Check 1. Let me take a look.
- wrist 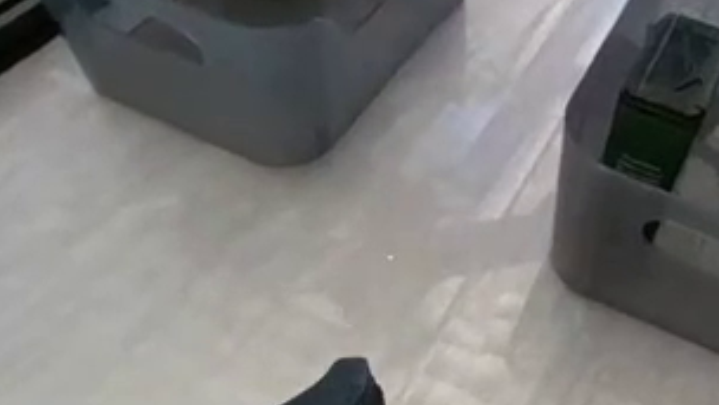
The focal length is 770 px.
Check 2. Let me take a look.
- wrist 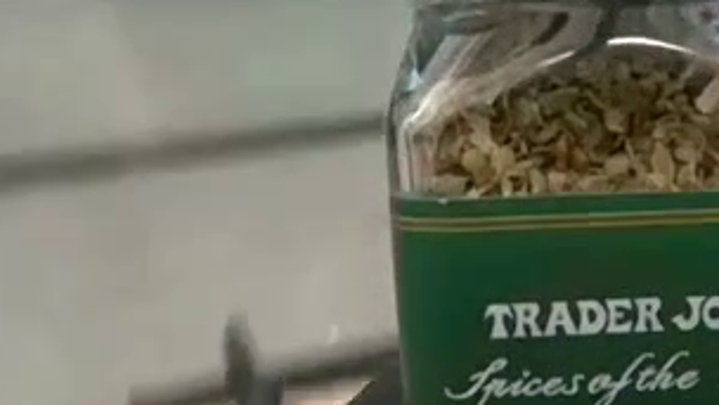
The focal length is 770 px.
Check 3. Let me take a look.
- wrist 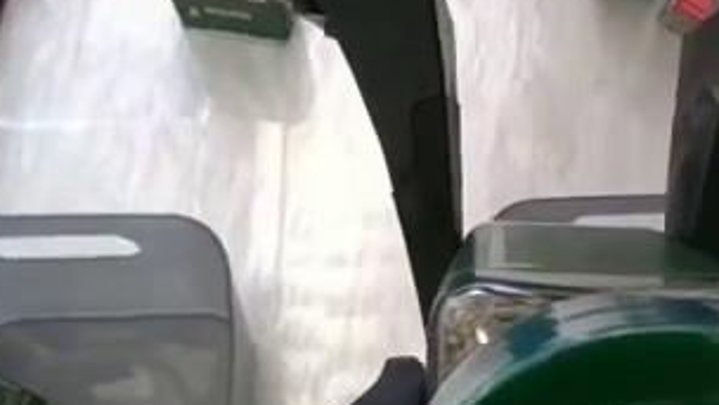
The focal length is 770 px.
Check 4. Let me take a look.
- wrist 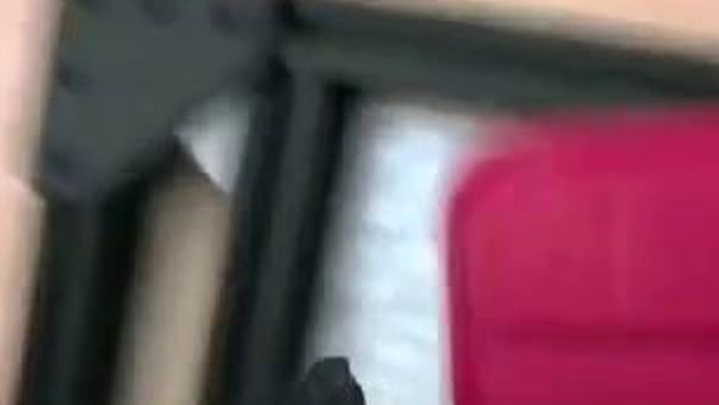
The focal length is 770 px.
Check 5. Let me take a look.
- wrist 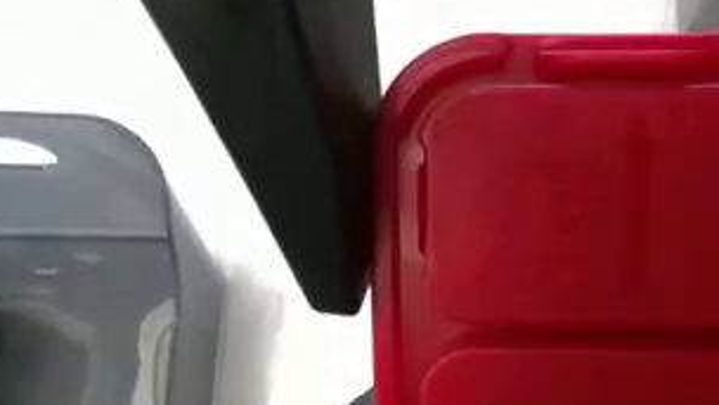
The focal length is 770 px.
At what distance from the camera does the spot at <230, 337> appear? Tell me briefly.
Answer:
Estimated at 28.3 cm.
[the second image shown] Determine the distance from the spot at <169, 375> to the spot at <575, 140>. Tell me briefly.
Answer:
approx 143.1 cm
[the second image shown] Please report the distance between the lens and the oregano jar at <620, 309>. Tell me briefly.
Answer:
Maybe 6.1 cm.
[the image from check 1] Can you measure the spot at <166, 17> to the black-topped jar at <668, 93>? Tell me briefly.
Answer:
Somewhere around 18.5 cm.
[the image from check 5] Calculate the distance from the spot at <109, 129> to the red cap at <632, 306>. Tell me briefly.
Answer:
About 18.6 cm.
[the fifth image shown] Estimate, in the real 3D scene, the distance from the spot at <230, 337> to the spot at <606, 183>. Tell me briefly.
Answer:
Close to 23.8 cm.
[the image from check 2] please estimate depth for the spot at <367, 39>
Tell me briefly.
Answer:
Roughly 222.5 cm from the viewpoint.
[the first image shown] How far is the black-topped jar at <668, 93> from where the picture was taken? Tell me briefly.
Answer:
Looks like 26.0 cm.
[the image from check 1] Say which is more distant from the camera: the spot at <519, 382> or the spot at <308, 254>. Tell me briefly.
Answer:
The spot at <308, 254> is farther.
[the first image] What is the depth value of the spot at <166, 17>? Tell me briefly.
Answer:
Maybe 30.7 cm.
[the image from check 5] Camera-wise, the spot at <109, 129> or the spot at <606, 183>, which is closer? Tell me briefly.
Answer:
The spot at <606, 183>.
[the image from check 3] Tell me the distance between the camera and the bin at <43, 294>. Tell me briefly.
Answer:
I'd say 35.8 cm.
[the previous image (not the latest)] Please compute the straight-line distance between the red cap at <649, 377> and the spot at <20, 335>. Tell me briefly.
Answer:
They're about 17.1 cm apart.
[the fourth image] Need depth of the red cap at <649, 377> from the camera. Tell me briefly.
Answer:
8.6 cm, roughly.
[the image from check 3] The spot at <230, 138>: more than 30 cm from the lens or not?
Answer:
Yep
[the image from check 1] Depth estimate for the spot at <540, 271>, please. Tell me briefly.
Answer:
That's 31.9 cm.
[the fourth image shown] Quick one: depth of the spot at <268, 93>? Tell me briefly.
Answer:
It's about 18.8 cm away.
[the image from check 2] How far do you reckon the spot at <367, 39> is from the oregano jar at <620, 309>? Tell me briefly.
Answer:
221.2 cm
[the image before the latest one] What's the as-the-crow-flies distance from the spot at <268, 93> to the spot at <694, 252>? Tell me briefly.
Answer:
Straight line: 12.3 cm.
